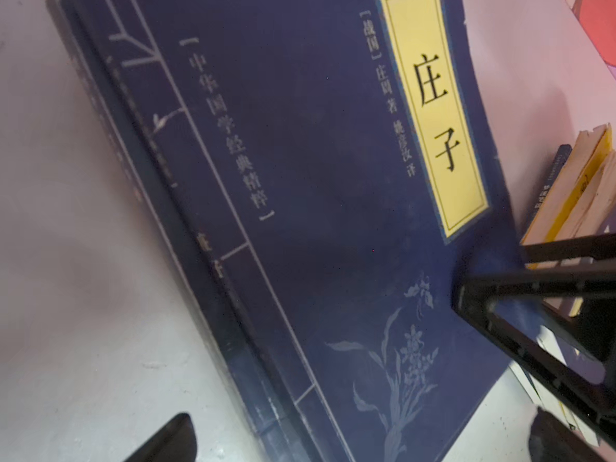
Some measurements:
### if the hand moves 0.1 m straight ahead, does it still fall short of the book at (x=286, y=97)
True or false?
False.

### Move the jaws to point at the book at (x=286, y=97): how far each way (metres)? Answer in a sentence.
Shift 0.022 m left and 0.075 m up.

